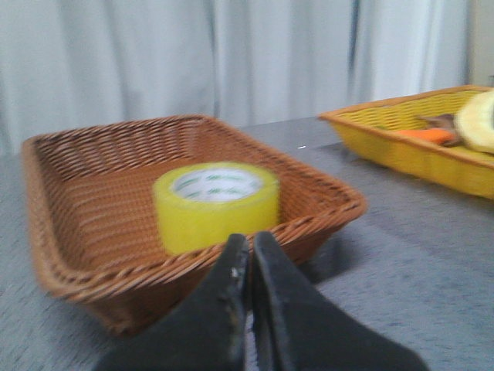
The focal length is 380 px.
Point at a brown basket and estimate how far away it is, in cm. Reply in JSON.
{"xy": [100, 258], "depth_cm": 32.7}
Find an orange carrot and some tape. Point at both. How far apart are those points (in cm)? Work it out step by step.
Orange carrot: pixel (438, 135), depth: about 57.3 cm
Tape: pixel (242, 205), depth: about 30.0 cm
Offset in the image plane: about 29.9 cm
Depth offset = 57.3 - 30.0 = 27.3 cm
Total distance = sqrt(offset in the image plane^2 + depth offset^2) = sqrt(29.9^2 + 27.3^2) = 40.5 cm
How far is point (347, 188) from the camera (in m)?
0.329
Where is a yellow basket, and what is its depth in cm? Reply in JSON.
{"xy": [366, 127], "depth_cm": 50.4}
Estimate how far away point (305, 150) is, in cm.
61.7
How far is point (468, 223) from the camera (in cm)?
40.3
